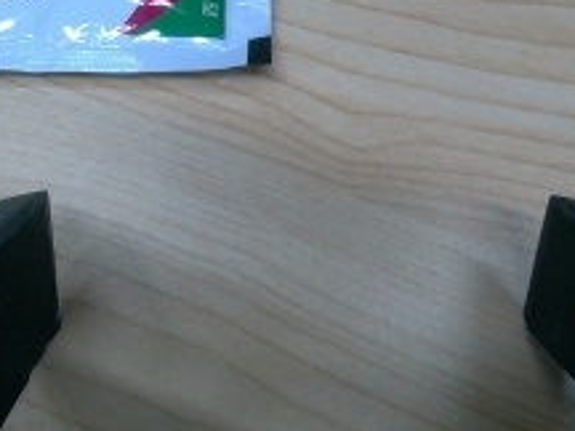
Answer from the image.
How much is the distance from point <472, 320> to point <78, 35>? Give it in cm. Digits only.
9.8
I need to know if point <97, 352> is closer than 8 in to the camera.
yes
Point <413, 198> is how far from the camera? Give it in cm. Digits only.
11.6
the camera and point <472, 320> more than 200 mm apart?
no
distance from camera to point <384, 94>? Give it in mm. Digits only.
126
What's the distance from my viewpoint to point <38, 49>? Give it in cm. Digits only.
12.0
